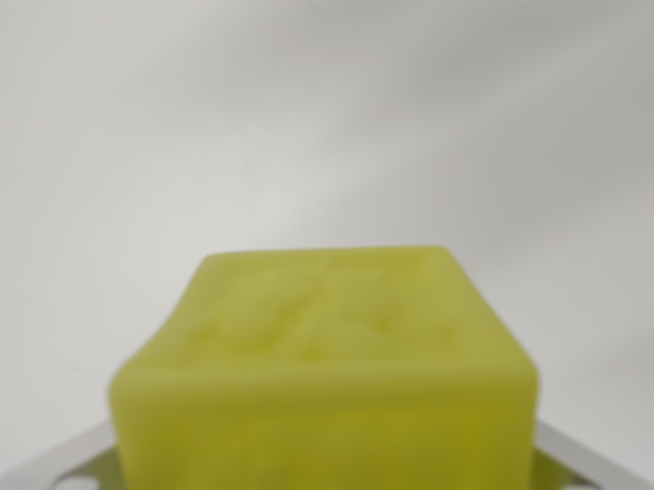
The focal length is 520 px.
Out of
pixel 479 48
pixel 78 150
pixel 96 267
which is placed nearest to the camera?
pixel 479 48

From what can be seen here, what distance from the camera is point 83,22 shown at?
1.095 ft

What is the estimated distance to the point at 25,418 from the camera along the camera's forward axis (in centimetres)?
42.4

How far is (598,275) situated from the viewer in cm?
37.9

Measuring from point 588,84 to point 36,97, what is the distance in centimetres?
36.5

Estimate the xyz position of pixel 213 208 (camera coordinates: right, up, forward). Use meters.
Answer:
(-0.087, 0.027, 0.369)

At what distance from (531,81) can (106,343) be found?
1.185 feet

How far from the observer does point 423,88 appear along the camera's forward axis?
34.3cm

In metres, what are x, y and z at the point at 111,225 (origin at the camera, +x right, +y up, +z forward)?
(-0.160, 0.015, 0.374)

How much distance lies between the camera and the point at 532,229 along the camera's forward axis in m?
0.370

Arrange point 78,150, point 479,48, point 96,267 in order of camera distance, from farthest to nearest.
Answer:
1. point 96,267
2. point 78,150
3. point 479,48

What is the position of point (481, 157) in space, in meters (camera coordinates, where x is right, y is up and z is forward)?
(0.100, 0.061, 0.356)

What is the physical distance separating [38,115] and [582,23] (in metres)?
0.361

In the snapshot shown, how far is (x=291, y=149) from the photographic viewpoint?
1.167 feet

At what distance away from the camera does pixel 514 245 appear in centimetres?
37.3

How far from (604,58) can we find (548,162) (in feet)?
0.237

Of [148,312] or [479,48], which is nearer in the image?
[479,48]

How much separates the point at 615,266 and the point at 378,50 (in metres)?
0.228

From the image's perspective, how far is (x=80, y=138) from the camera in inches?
14.00

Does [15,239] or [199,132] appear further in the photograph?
[15,239]

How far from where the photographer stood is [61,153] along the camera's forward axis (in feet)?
1.178

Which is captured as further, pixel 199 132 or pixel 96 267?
pixel 96 267

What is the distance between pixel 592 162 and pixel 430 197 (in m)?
0.111
